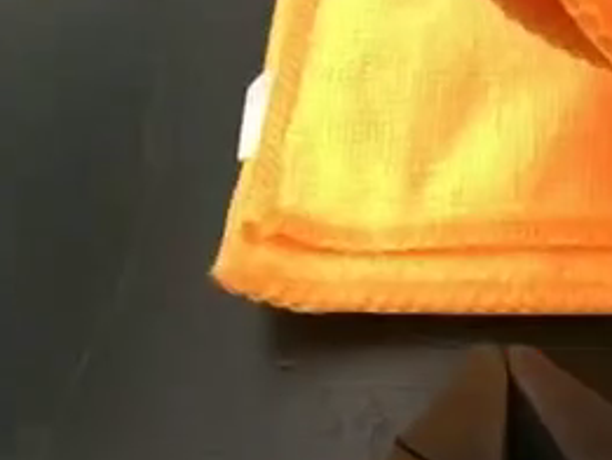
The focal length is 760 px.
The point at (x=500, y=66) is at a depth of 0.139 metres.
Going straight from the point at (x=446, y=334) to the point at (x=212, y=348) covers 0.040 metres.
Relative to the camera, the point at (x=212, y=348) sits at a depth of 0.133 metres.
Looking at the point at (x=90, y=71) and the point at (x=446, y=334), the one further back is the point at (x=90, y=71).
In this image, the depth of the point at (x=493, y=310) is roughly 0.119 metres.
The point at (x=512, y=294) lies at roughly 0.117 metres from the camera.
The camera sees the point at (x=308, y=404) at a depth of 0.124 metres.
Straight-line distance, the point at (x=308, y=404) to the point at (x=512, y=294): 0.037 metres.
